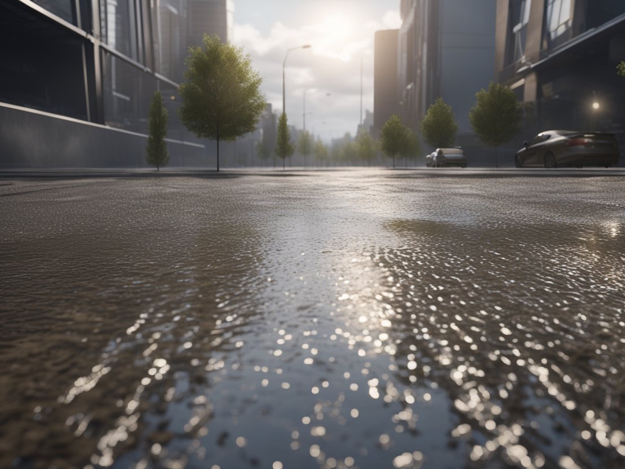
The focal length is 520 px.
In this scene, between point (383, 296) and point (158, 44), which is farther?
point (158, 44)

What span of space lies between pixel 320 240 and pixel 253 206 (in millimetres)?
3093

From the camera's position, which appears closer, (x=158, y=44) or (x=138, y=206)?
(x=138, y=206)

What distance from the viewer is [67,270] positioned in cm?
233

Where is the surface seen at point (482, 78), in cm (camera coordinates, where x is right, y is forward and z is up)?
(2306, 7084, 2117)

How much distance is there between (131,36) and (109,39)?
5643 millimetres

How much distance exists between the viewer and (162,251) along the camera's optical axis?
290cm

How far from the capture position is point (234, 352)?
119cm

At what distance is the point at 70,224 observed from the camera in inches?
168

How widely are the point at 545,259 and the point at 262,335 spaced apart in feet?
6.01

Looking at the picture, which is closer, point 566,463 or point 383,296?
point 566,463

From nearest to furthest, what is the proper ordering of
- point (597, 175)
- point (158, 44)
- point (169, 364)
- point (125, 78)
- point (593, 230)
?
point (169, 364)
point (593, 230)
point (597, 175)
point (125, 78)
point (158, 44)

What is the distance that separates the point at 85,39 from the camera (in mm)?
34357

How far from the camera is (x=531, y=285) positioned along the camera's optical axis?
1998mm

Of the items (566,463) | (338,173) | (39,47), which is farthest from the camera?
(39,47)

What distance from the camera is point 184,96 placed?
94.3 feet

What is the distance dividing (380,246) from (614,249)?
1.32 m

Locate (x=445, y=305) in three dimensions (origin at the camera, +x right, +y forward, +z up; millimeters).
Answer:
(430, 1684, -230)

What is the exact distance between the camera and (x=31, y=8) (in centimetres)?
2870

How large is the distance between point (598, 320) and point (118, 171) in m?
25.7

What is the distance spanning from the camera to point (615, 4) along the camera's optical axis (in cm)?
3153

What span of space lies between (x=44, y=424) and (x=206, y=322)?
2.06ft

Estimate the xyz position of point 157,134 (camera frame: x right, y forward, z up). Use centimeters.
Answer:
(-911, 3078, 588)
